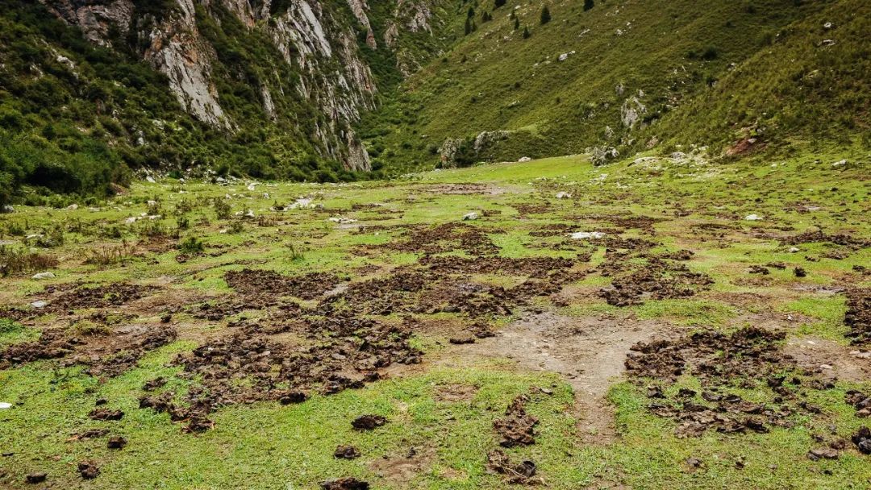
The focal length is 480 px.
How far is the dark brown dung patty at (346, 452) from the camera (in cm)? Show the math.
Endpoints: (333, 454), (360, 454)
Actual size ~ 40.1 cm
Size in the image = 360 - 333 = 27 px
Distance from the camera = focal length * actual size / size in the image = 480 * 40.1 / 27 = 712.9 cm
